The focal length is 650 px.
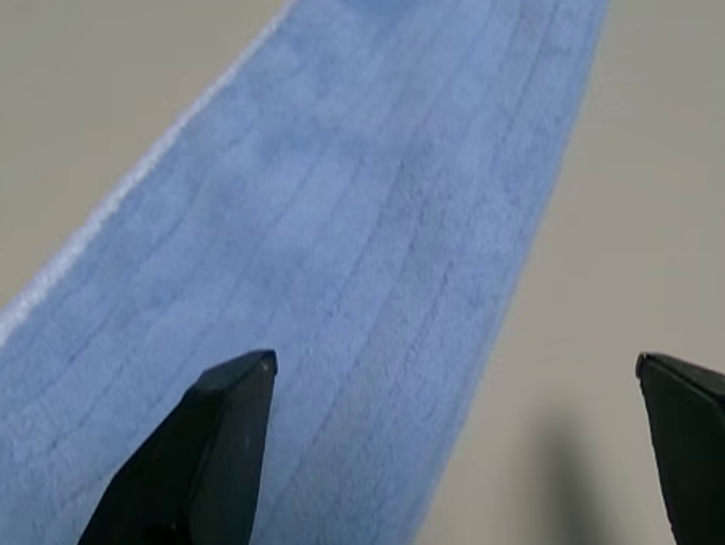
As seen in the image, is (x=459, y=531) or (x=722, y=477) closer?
(x=722, y=477)

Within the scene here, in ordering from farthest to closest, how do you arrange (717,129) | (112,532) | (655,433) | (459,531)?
(717,129) > (459,531) > (655,433) > (112,532)

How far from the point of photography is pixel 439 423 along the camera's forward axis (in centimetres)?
14.8

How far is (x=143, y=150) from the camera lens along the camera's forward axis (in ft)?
0.61

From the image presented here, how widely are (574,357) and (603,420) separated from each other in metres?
0.02

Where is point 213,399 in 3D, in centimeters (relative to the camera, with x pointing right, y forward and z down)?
(-2.1, 8.9, 1.8)

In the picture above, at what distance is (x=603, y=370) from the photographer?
16.3cm

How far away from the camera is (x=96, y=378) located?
0.15 meters

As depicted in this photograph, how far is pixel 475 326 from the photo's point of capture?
161mm

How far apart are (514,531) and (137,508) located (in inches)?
3.92

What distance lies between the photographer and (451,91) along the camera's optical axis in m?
0.20

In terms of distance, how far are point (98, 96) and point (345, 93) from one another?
75 mm

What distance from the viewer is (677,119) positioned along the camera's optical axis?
0.689 ft

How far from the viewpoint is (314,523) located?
0.437 feet

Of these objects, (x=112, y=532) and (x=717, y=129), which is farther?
(x=717, y=129)

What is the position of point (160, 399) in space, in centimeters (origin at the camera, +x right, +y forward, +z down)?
(-4.6, 14.5, 2.9)

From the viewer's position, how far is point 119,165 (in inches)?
7.21

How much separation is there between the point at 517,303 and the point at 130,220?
107mm

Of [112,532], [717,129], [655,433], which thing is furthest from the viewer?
[717,129]

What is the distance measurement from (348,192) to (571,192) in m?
0.07

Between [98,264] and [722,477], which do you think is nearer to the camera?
[722,477]

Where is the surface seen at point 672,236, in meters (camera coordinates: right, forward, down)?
(0.092, 0.185, -0.011)

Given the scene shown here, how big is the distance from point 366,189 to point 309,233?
21 millimetres
